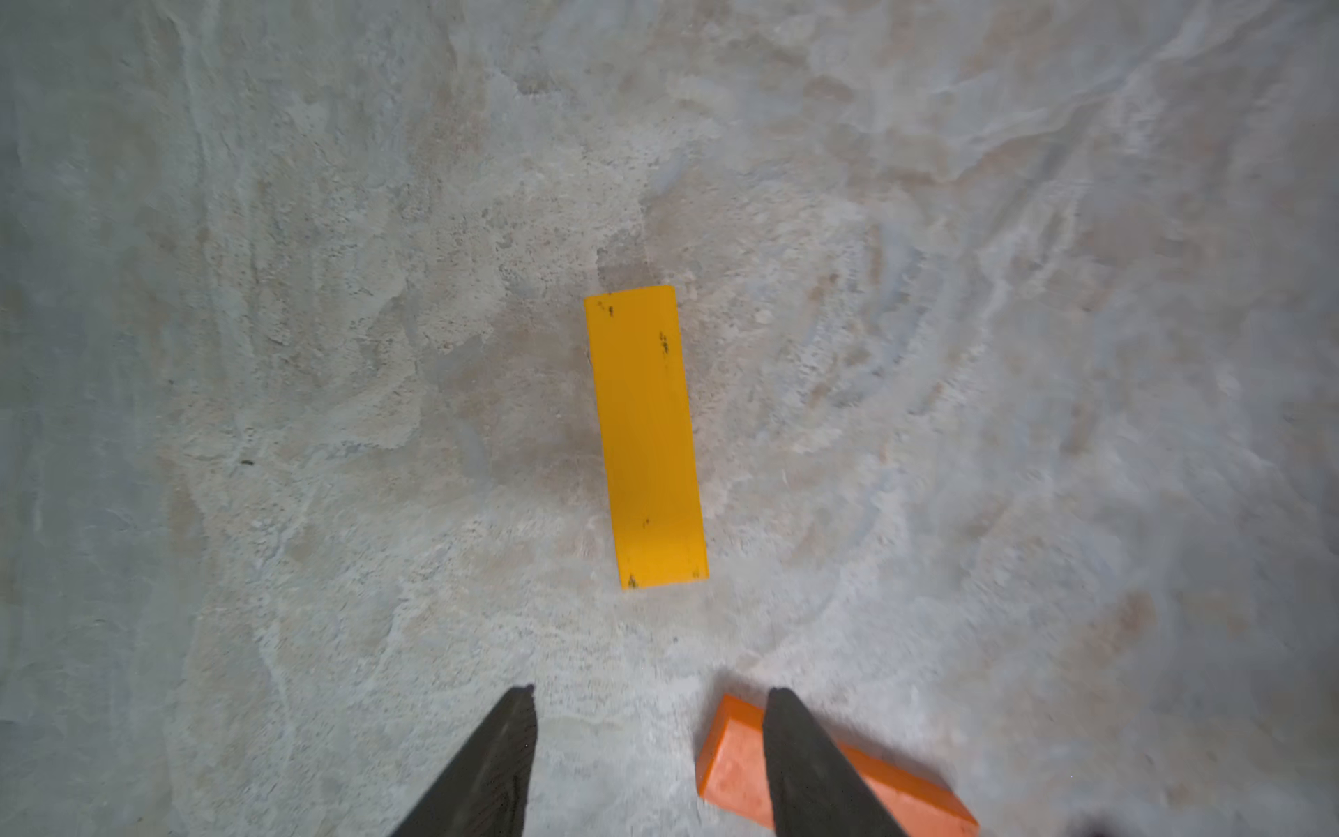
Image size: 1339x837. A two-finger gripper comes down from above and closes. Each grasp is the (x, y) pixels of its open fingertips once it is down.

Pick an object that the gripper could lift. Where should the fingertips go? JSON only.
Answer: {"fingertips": [[574, 447], [725, 426]]}

